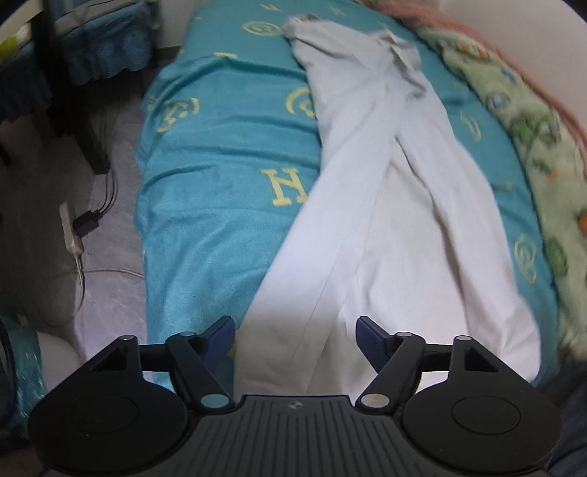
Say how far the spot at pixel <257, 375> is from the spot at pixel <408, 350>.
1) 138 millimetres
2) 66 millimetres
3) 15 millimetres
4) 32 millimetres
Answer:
1)
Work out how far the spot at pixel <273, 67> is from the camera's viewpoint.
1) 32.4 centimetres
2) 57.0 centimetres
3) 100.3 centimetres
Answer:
1)
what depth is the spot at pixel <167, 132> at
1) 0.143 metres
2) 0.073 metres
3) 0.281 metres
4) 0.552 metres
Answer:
3)
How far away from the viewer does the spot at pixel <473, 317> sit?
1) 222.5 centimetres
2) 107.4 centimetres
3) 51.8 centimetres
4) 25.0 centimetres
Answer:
4)
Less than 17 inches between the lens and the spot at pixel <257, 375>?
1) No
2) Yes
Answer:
2)
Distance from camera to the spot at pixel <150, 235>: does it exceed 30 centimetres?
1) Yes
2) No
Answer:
2)
